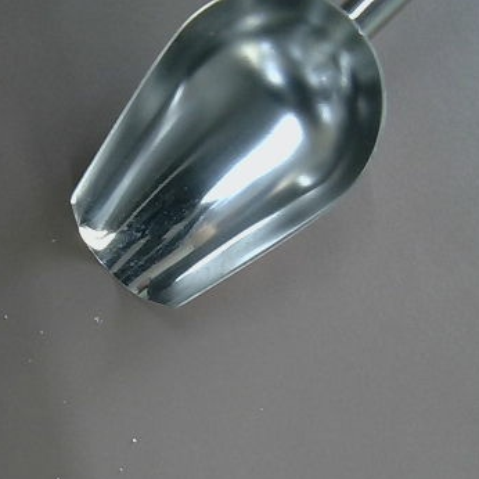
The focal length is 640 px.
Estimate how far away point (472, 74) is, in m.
0.301
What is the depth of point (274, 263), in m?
0.308
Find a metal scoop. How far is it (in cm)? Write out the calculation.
Position in the image: (234, 144)
Edges: (150, 69), (342, 193)
Apparent span = √((342 − 150)² + (193 − 69)²) = 229 px
True span ≈ 9.6 cm
Depth = focal length × true span ÷ apparent span = 640 × 9.6 ÷ 229 = 26.8 cm
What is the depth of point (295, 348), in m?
0.313
